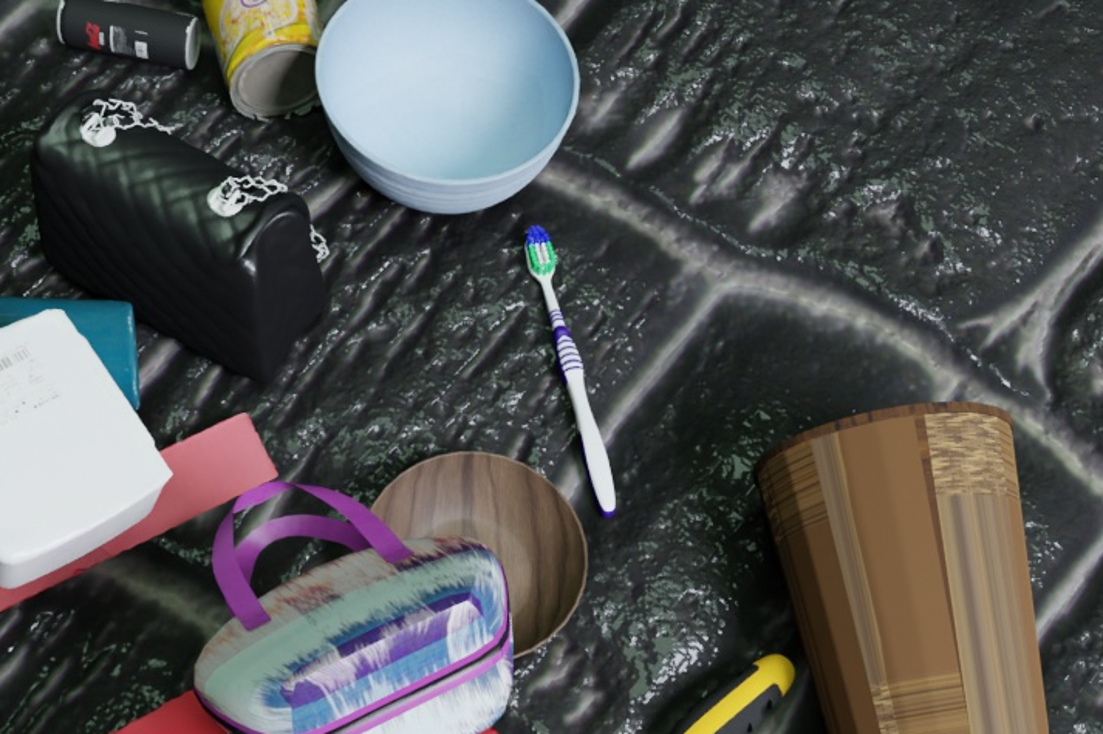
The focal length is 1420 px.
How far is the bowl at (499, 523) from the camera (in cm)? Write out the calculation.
Edges: (409, 467), (565, 625)
Physical span across the view ≈ 11.8 cm
Apparent span = √((565 − 409)² + (625 − 467)²) = 222 px
Distance from the camera = focal length × physical span / apparent span = 1420 × 11.8 / 222 = 75.5 cm
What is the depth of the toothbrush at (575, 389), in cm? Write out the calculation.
Edges: (533, 225), (607, 517)
Physical span across the view ≈ 17.2 cm
Apparent span = √((607 − 533)² + (517 − 225)²) = 301 px
Distance from the camera = focal length × physical span / apparent span = 1420 × 17.2 / 301 = 81.1 cm
